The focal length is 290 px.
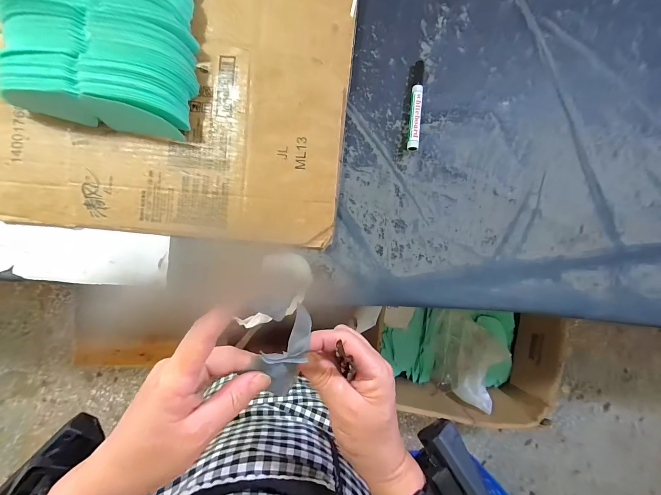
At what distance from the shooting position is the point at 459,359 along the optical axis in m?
1.008

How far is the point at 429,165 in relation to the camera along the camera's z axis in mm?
464

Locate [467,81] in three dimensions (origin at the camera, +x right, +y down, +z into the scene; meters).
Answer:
(0.221, -0.269, 0.476)

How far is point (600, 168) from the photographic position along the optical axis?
489mm

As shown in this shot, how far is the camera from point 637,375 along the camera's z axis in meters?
1.189

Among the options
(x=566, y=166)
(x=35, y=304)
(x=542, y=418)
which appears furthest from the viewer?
(x=35, y=304)

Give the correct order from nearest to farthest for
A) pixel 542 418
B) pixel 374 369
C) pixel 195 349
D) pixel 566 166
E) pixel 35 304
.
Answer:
pixel 195 349, pixel 374 369, pixel 566 166, pixel 542 418, pixel 35 304

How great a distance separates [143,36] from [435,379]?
1.156 metres

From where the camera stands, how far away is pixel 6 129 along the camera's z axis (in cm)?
41.0

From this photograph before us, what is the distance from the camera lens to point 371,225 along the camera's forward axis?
1.510ft

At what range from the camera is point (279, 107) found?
43.0 cm

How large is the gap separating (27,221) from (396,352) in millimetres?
965

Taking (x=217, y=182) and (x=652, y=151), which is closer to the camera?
(x=217, y=182)

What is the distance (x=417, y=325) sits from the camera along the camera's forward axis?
1.050 meters

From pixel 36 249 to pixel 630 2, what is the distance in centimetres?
103.1

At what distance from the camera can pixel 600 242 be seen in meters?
0.482

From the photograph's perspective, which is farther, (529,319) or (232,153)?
(529,319)

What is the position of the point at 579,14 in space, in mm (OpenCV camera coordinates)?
(415, -389, 489)

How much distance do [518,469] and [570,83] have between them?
4.510ft

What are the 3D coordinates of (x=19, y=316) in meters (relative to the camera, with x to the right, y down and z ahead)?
(-1.140, 0.253, 1.076)

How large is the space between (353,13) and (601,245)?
0.541m

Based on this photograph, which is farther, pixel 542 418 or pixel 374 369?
pixel 542 418

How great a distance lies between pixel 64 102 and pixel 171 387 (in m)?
0.409
